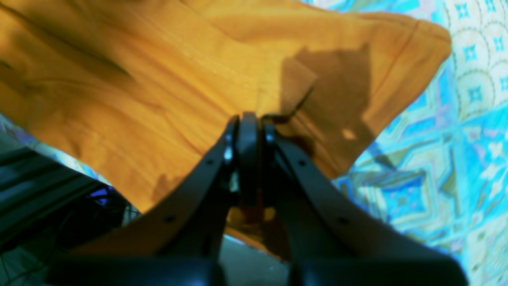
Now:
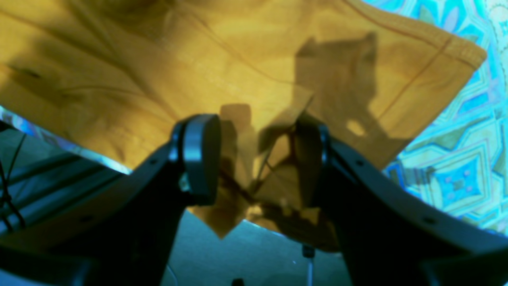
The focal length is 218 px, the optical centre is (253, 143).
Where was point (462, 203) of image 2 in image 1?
[407, 219]
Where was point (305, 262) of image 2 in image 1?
[282, 269]
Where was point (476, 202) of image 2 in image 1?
[421, 219]
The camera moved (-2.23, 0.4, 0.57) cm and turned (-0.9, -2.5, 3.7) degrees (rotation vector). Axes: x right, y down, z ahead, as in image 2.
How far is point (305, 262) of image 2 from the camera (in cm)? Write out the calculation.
In image 1: (282, 269)
Lens distortion: small
Without the rotation = (282, 269) rotated by (0.9, 2.5, -3.7) degrees = (299, 263)
Shift in x = 299 - 305 = -6 px, too small to triangulate
Depth ≈ 98.4 cm
